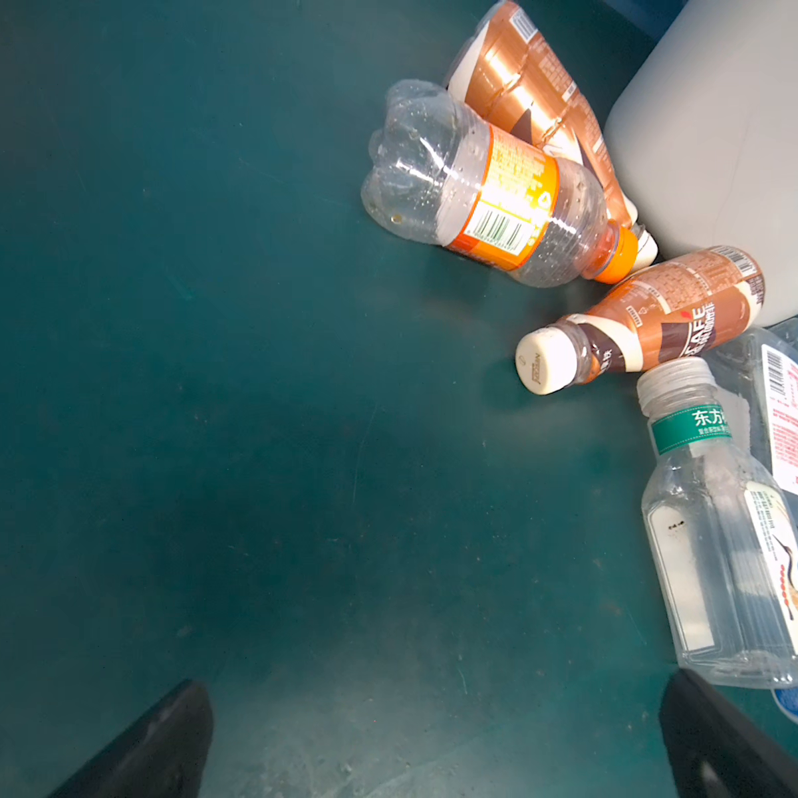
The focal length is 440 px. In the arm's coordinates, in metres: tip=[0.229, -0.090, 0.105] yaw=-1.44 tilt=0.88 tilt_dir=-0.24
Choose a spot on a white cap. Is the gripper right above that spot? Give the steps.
White cap: pixel (544, 350)
Going straight down, the gripper lands at: (329, 648)
Error right in the image: about 0.094 m
Error up in the image: about 0.128 m
Image right, in the arm's axes = (cos(yaw), sin(yaw)) = (cos(-1.44), sin(-1.44)) = (0.130, -0.991)
Image up, in the arm's axes = (-sin(yaw), cos(yaw)) = (0.991, 0.130)
Move = error right * image right + error up * image up = 0.094 * (0.130, -0.991) + 0.128 * (0.991, 0.130) = (0.139, -0.077) m
New position = tip + move = (0.229, -0.090) + (0.139, -0.077) = (0.368, -0.167) m
Length of the move = sqrt(0.139^2 + (-0.077)^2) = 0.159 m
Lined up (within 0.02 m)? 0.159 >= 0.02, so no
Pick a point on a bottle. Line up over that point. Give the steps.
Bottle: pixel (461, 187)
Going straight down, the gripper lands at: (329, 648)
Error right in the image: about 0.035 m
Error up in the image: about 0.180 m
Image right, in the arm's axes = (cos(yaw), sin(yaw)) = (cos(-1.44), sin(-1.44)) = (0.130, -0.991)
Image up, in the arm's axes = (-sin(yaw), cos(yaw)) = (0.991, 0.130)
Move = error right * image right + error up * image up = 0.035 * (0.130, -0.991) + 0.180 * (0.991, 0.130) = (0.183, -0.011) m
New position = tip + move = (0.229, -0.090) + (0.183, -0.011) = (0.412, -0.101) m
Length of the move = sqrt(0.183^2 + (-0.011)^2) = 0.183 m
Lined up before moving (within 0.02 m)? 0.183 >= 0.02, so no
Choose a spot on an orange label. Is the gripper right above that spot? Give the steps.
Orange label: pixel (505, 228)
Going straight down, the gripper lands at: (329, 648)
Error right in the image: about 0.062 m
Error up in the image: about 0.175 m
Image right, in the arm's axes = (cos(yaw), sin(yaw)) = (cos(-1.44), sin(-1.44)) = (0.130, -0.991)
Image up, in the arm's axes = (-sin(yaw), cos(yaw)) = (0.991, 0.130)
Move = error right * image right + error up * image up = 0.062 * (0.130, -0.991) + 0.175 * (0.991, 0.130) = (0.181, -0.039) m
New position = tip + move = (0.229, -0.090) + (0.181, -0.039) = (0.410, -0.129) m
Length of the move = sqrt(0.181^2 + (-0.039)^2) = 0.185 m
Lined up (within 0.02 m)? 0.185 >= 0.02, so no
